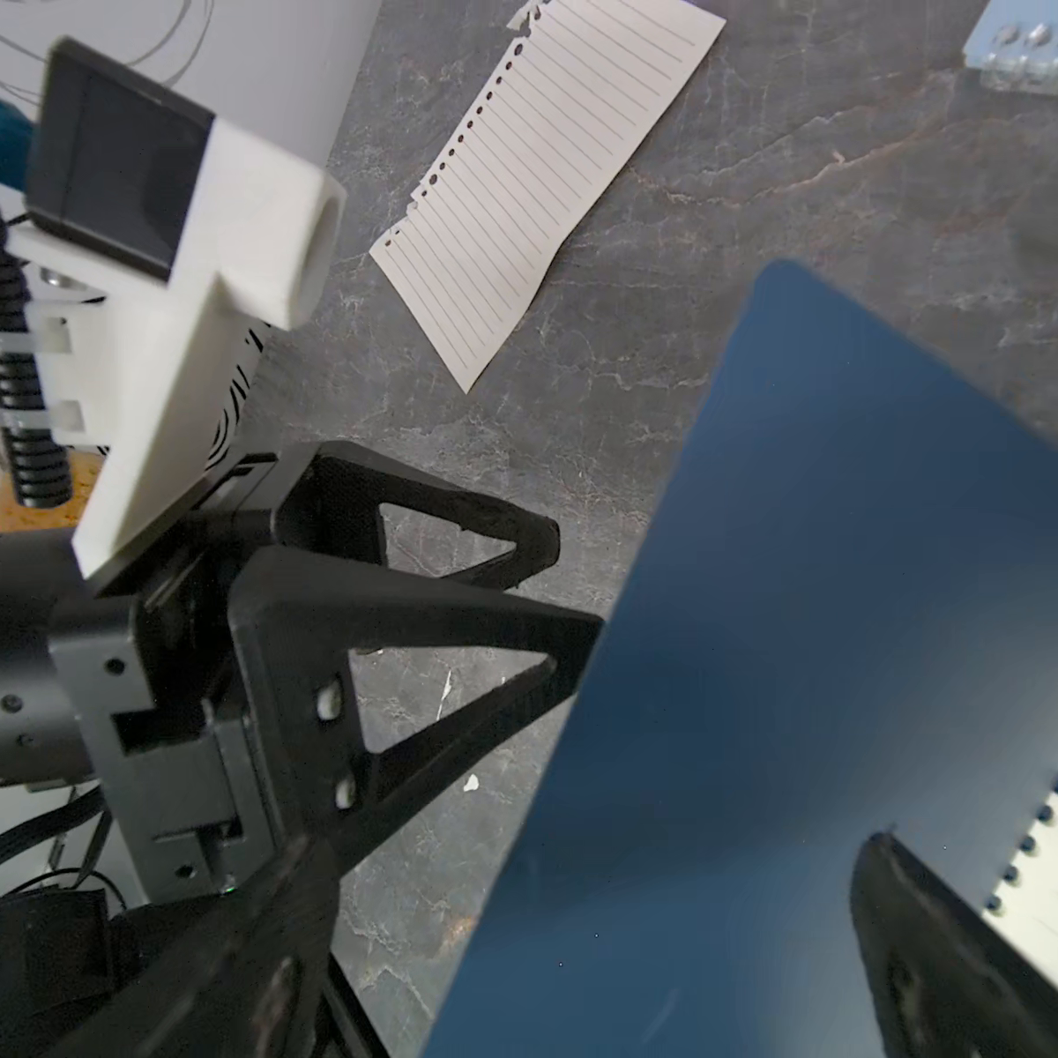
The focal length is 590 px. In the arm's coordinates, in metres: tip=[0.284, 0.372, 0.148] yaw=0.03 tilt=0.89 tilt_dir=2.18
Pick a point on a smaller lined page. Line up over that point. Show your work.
Smaller lined page: pixel (585, 82)
Spot straight below the gripper: (815, 770)
Error right in the image ≈ -0.089 m
Error up in the image ≈ 0.317 m
Image right, in the arm's axes = (cos(yaw), sin(yaw)) = (cos(0.03), sin(0.03)) = (1.000, 0.030)
Image up, in the arm's axes = (-sin(yaw), cos(yaw)) = (-0.030, 1.000)
Move = error right · image right + error up · image up = -0.089 · (1.000, 0.030) + 0.317 · (-0.030, 1.000) = (-0.099, 0.314) m
Goal = tip + move = (0.284, 0.372) + (-0.099, 0.314) = (0.185, 0.686) m
Distance to move = √((-0.099)² + 0.314²) = 0.329 m
Lined up already (within 0.02 m)? 0.329 ≥ 0.02, so no
